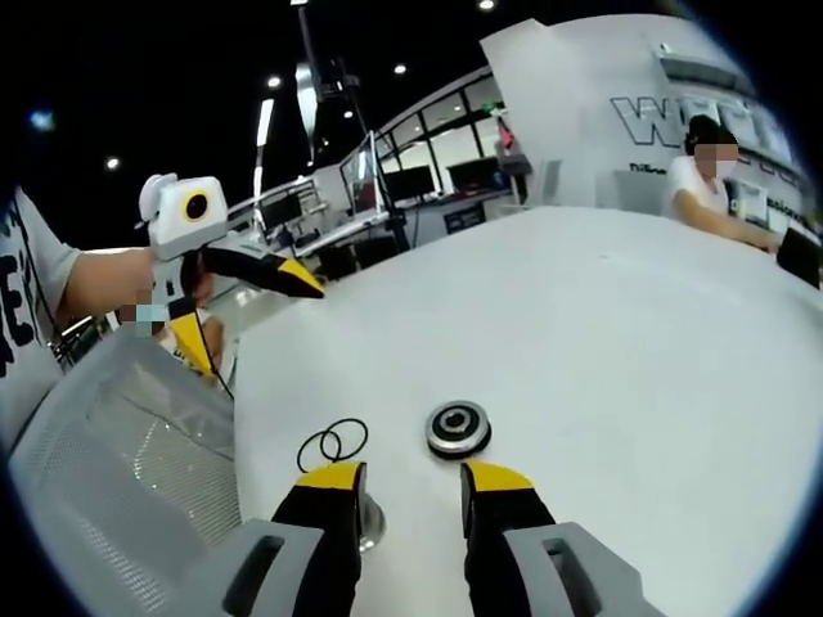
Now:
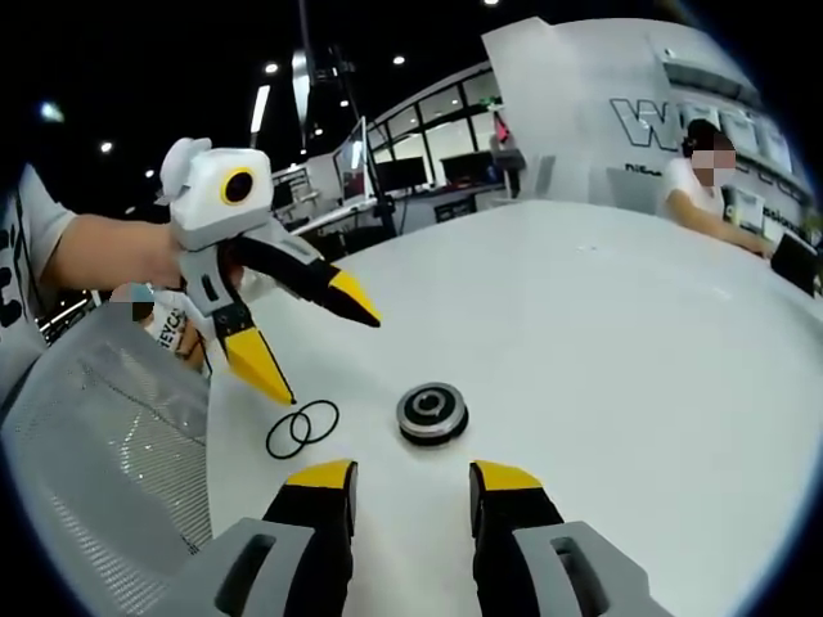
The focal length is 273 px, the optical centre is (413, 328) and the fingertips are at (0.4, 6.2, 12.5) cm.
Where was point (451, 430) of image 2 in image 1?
[475, 446]
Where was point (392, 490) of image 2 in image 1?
[417, 502]
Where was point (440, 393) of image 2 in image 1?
[465, 411]
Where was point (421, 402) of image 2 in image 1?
[447, 420]
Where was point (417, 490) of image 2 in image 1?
[444, 500]
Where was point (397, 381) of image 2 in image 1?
[421, 396]
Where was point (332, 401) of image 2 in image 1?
[360, 419]
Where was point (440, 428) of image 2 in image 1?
[465, 444]
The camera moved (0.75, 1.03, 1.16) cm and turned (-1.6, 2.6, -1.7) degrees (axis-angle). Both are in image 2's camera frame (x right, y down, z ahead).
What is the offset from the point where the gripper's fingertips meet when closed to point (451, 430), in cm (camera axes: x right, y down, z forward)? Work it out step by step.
Same point in image 1: (475, 446)
Lens distortion: small
Without the rotation = (475, 446) rotated by (1.6, -2.6, 1.7) degrees = (458, 438)
Shift in y = 438 - 430 = 8 px, too small to triangulate
Depth ~ 14.5 cm
Right of the camera ~ 2.1 cm
Down from the camera ~ 5.8 cm
From the fingertips = (right, down, depth) - fingertips = (2.1, 5.8, 14.5) - (0.4, 6.2, 12.5) = (1.7, -0.4, 2.0) cm
Is that point where the fingertips would close? no
